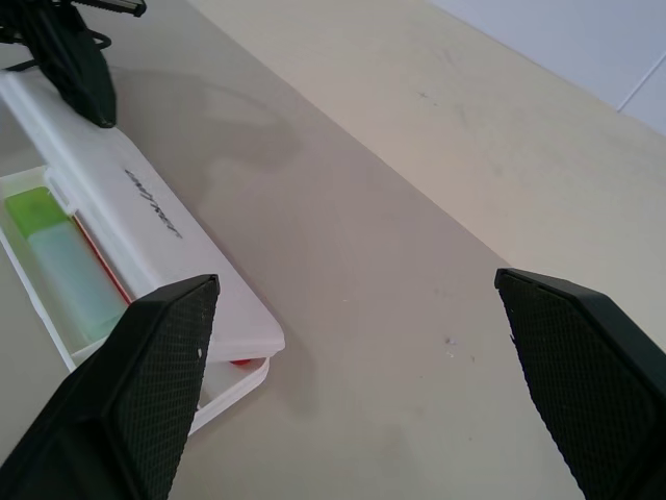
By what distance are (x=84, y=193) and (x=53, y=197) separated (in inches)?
2.13

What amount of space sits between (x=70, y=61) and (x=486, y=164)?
0.369 metres

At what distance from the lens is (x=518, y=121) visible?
49.0 cm

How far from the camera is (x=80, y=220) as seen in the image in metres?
0.243

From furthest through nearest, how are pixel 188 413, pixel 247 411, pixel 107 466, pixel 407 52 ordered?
pixel 407 52 > pixel 247 411 > pixel 188 413 > pixel 107 466

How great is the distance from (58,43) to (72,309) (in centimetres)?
15.6

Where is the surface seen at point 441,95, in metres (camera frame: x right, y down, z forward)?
(0.138, -0.186, 0.493)

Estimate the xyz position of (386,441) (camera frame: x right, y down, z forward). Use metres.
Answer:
(0.033, 0.108, 0.230)

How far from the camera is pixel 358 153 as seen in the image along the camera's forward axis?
393 millimetres

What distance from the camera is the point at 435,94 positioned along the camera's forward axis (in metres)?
0.491

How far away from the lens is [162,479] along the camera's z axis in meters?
0.068

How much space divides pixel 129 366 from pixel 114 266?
0.629ft

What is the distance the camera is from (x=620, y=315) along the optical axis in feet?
0.231

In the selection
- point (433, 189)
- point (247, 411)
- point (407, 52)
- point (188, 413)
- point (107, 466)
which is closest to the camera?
point (107, 466)

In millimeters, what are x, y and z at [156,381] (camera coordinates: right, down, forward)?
(-28, 22, 67)

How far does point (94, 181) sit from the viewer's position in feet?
0.753

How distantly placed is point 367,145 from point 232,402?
0.276 meters

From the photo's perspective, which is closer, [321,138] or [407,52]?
[321,138]

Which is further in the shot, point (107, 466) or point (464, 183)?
point (464, 183)

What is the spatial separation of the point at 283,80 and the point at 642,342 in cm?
43.8

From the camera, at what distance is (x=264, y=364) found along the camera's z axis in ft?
0.750

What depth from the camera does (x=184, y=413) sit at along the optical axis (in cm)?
7.8

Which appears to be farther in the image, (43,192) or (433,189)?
(433,189)
